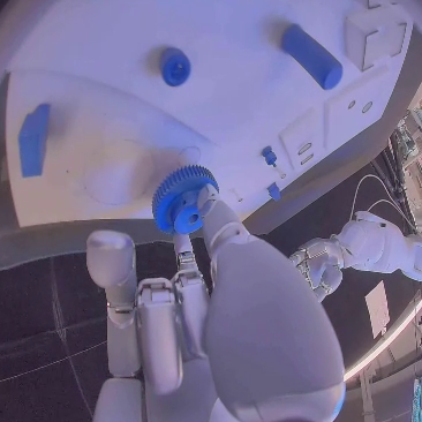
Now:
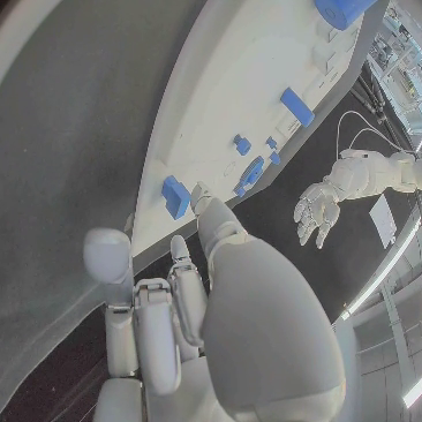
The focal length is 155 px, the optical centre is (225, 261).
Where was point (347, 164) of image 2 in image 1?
[362, 225]
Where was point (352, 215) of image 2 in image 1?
[347, 293]
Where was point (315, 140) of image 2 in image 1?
[325, 202]
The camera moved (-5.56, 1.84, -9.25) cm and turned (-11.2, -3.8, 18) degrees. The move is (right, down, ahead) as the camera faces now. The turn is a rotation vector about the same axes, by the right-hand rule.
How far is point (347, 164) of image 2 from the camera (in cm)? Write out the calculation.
Same point in image 1: (362, 225)
Lens distortion: too large to triangulate
Depth ≈ 27.4 cm
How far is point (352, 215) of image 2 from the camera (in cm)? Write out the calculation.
Same point in image 1: (347, 293)
Lens distortion: too large to triangulate
Depth ≈ 90.5 cm
